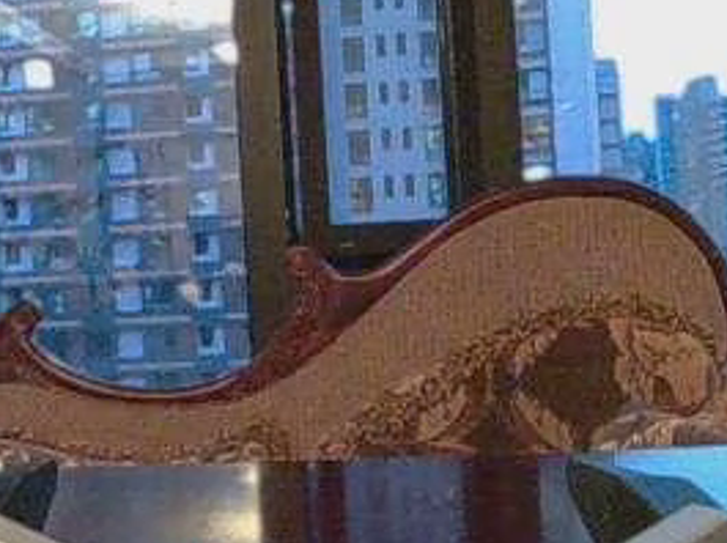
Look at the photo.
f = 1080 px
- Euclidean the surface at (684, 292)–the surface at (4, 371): 1.26 meters
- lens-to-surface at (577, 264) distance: 1.96 meters
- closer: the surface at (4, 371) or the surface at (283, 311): the surface at (4, 371)
